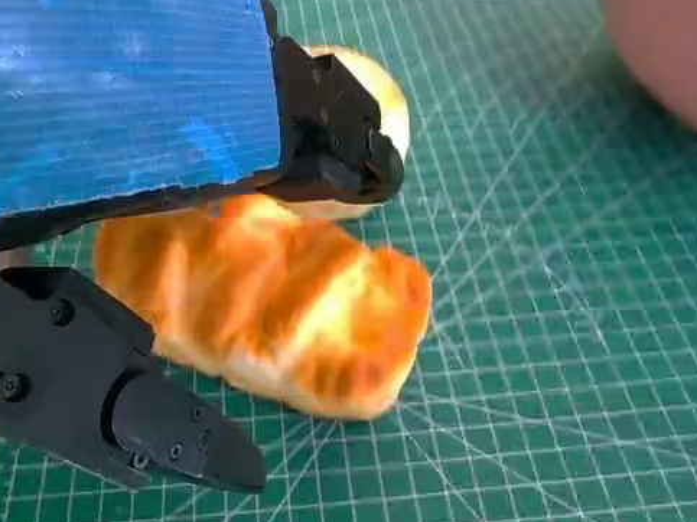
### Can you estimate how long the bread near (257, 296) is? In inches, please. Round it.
About 4in.

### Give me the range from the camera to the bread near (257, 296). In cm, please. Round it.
About 16cm.

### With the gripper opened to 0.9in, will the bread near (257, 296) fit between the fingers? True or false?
False.

